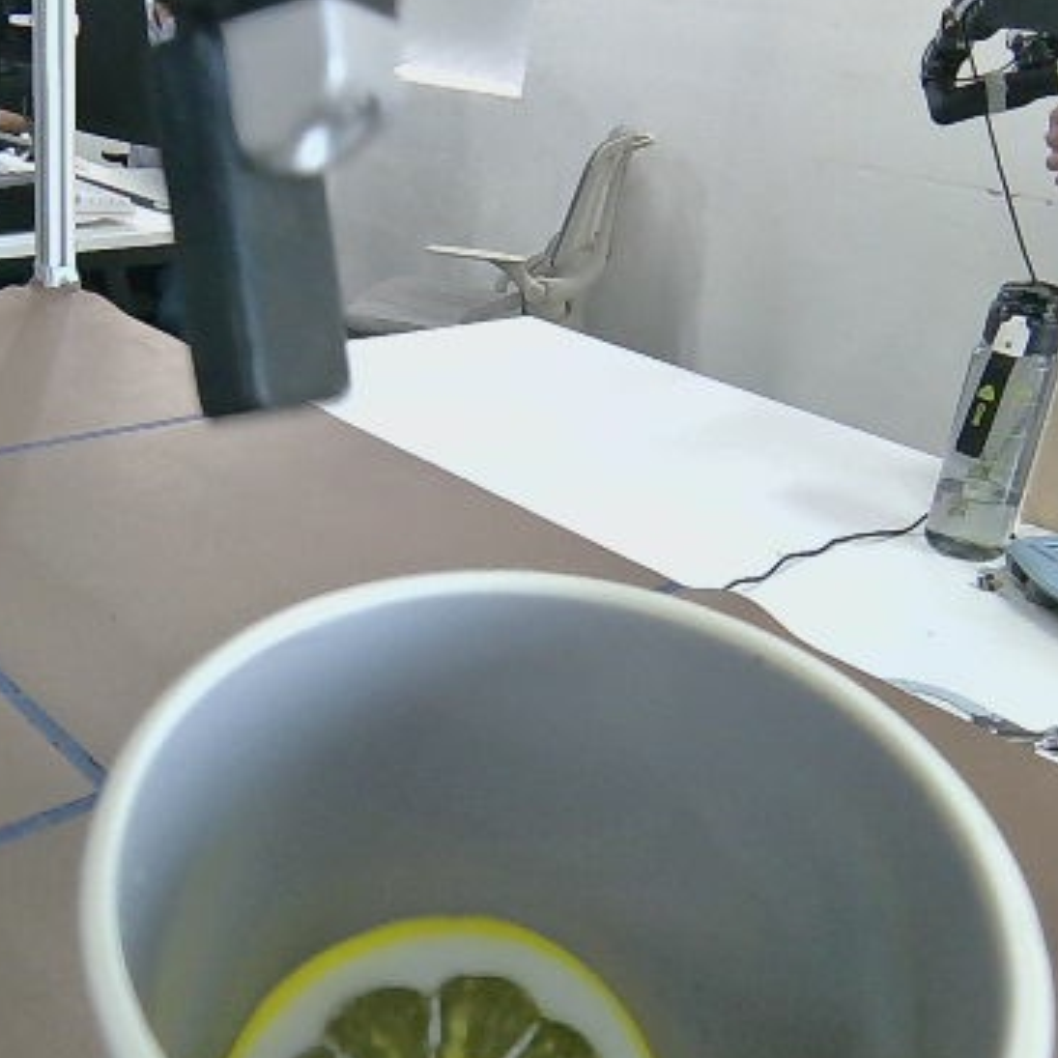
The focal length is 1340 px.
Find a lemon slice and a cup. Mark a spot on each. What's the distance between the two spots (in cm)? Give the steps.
Lemon slice: at (439, 989), depth ≈ 13.6 cm
Cup: at (613, 766), depth ≈ 14.9 cm
Gap across the image ≈ 2.8 cm
Depth gap = 14.9 - 13.6 = 1.3 cm
Total distance = √(gap across the image² + depth gap²) = √(2.8² + 1.3²) = 3.1 cm
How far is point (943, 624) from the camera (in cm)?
105.5
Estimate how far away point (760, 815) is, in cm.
13.9
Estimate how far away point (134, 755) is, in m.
0.126
